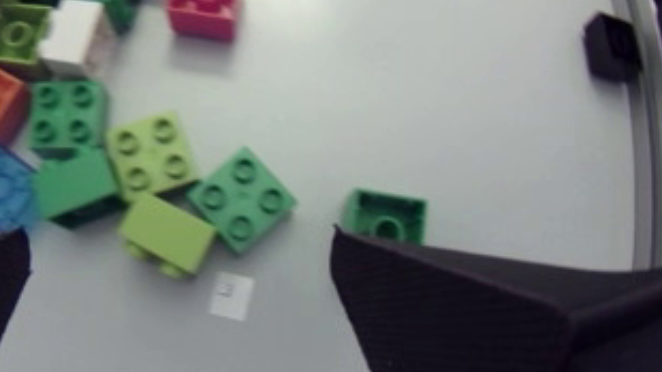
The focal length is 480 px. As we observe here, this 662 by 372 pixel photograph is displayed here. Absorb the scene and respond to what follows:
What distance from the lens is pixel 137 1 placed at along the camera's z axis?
214 mm

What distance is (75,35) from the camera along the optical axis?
0.577 ft

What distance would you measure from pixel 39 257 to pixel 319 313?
124 mm

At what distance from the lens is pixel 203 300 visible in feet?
0.637

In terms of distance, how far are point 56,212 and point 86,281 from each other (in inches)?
1.59

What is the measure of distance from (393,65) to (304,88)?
48 mm

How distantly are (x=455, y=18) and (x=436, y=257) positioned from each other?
20.1cm

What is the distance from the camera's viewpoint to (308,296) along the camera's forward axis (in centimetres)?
20.3

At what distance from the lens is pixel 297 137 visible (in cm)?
21.7

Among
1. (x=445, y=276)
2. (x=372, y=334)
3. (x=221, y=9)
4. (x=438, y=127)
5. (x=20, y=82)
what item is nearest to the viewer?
(x=445, y=276)

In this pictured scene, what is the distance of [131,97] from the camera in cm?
20.6

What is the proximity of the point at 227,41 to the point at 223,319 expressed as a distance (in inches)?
5.05

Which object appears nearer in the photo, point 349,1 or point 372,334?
point 372,334

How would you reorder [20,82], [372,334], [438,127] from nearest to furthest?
1. [372,334]
2. [20,82]
3. [438,127]

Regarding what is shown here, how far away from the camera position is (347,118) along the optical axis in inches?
8.80

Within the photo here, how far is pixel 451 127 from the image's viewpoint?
0.233 metres

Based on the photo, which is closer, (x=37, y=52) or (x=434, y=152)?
(x=37, y=52)

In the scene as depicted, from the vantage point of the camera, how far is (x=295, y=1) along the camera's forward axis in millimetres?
233

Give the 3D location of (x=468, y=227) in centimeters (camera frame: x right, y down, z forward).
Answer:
(6.6, 2.1, 22.4)

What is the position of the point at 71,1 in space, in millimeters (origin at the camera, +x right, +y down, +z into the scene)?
(-111, -81, 178)

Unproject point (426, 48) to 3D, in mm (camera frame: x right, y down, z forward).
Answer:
(51, -68, 241)

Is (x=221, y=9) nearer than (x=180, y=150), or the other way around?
(x=180, y=150)

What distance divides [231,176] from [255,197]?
0.041 ft
